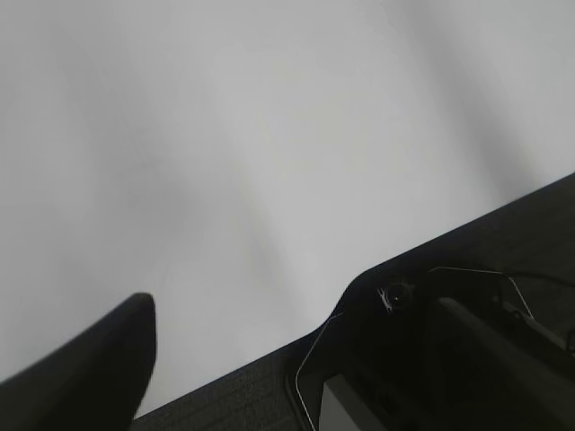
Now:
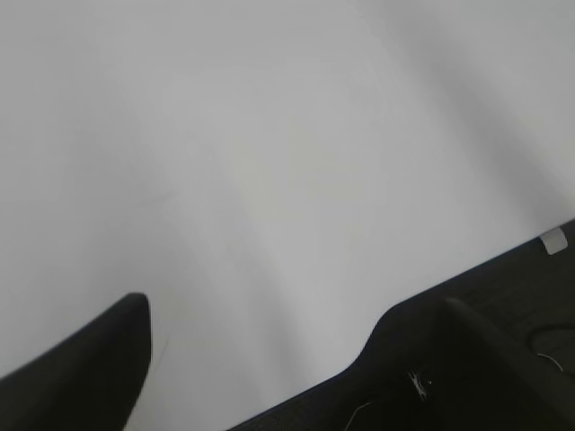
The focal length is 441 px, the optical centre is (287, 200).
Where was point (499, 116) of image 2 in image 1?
[477, 83]
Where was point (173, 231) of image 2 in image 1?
[154, 202]
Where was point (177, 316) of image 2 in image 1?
[162, 285]
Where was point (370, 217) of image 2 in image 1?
[344, 189]
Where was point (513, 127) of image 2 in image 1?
[488, 96]
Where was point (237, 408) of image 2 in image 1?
[220, 364]
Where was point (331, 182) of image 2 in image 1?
[307, 153]
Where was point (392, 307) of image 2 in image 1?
[359, 275]
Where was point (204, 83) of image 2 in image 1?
[177, 38]
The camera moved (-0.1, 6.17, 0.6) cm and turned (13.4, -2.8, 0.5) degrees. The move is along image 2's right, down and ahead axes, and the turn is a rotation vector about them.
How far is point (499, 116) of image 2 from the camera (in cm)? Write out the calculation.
In image 1: (477, 83)
Lens distortion: small
With the camera's turn undone = (477, 83) rotated by (-13.4, 2.8, -0.5) degrees = (496, 186)
Parallax in y = 186 - 116 = 70 px
Pixels from centre = 186 - 200 = -14 px
Depth = (focal length * move down - pixels from centre * move ahead) / parallax = (441 * 6.17 - (-14) * 0.6) / 70 = (2720.97 - (-8.4)) / 70 = 2729.37 / 70 = 39.0 cm
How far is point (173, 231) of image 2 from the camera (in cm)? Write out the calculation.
In image 1: (154, 202)
Lens distortion: small
With the camera's turn undone = (154, 202) rotated by (-13.4, 2.8, -0.5) degrees = (174, 308)
Parallax in y = 308 - 231 = 77 px
Pixels from centre = 308 - 200 = 108 px
Depth = (focal length * move down - pixels from centre * move ahead) / parallax = (441 * 6.17 - 108 * 0.6) / 77 = (2720.97 - 64.8) / 77 = 2656.17 / 77 = 34.5 cm
